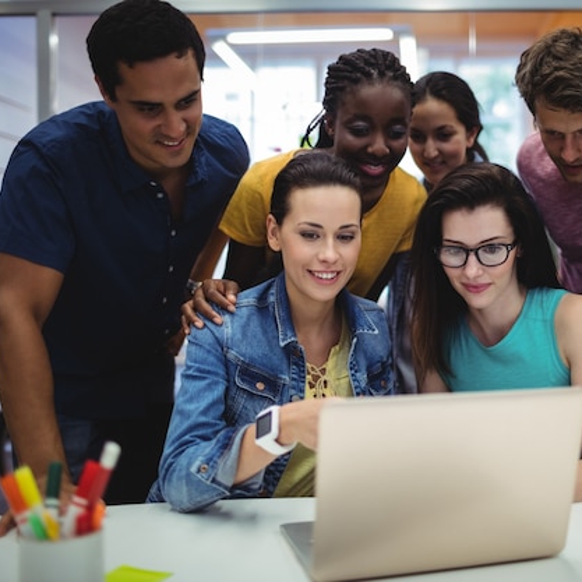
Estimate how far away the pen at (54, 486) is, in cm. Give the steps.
Edges: (58, 461), (54, 517)
Real span parallel to the image plane ≈ 6.1 cm
Span in the image = √((58 − 54)² + (517 − 461)²) = 56 px
Focal length ≈ 770 px
Depth = focal length × real span ÷ span in the image = 770 × 6.1 ÷ 56 = 83.9 cm
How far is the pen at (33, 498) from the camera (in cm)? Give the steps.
Edges: (21, 466), (43, 539)
Real span parallel to the image plane ≈ 8.3 cm
Span in the image = √((43 − 21)² + (539 − 466)²) = 76 px
Depth = focal length × real span ÷ span in the image = 770 × 8.3 ÷ 76 = 84.1 cm
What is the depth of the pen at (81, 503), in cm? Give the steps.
Edges: (87, 461), (76, 536)
Real span parallel to the image plane ≈ 8.3 cm
Span in the image = √((87 − 76)² + (536 − 461)²) = 76 px
Depth = focal length × real span ÷ span in the image = 770 × 8.3 ÷ 76 = 84.1 cm
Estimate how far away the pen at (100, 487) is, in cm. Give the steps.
Edges: (108, 441), (80, 534)
Real span parallel to the image plane ≈ 10.5 cm
Span in the image = √((108 − 80)² + (534 − 441)²) = 97 px
Depth = focal length × real span ÷ span in the image = 770 × 10.5 ÷ 97 = 83.4 cm
